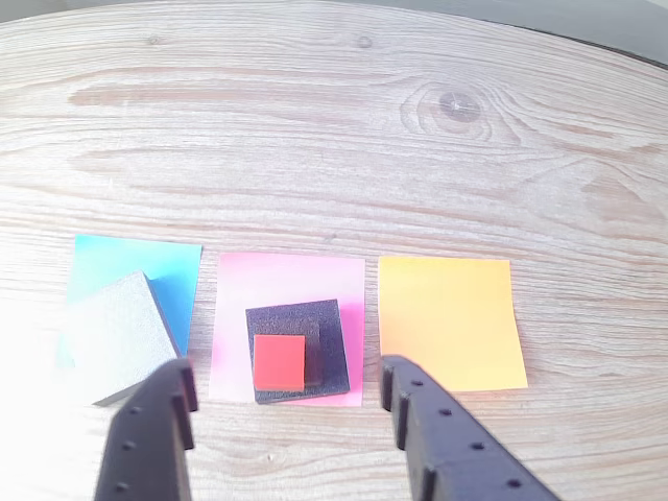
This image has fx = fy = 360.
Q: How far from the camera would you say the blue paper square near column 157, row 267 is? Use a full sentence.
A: From the lens, the blue paper square near column 157, row 267 is about 31.3 cm away.
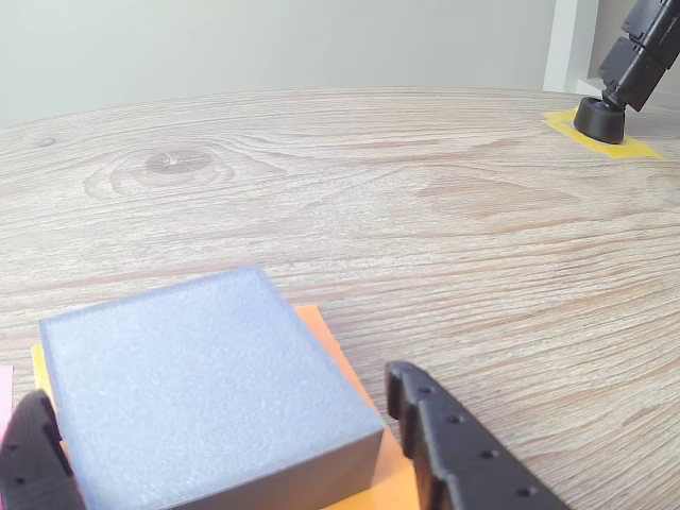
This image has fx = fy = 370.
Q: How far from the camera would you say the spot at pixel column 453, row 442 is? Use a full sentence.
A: From the lens, the spot at pixel column 453, row 442 is about 8.8 cm away.
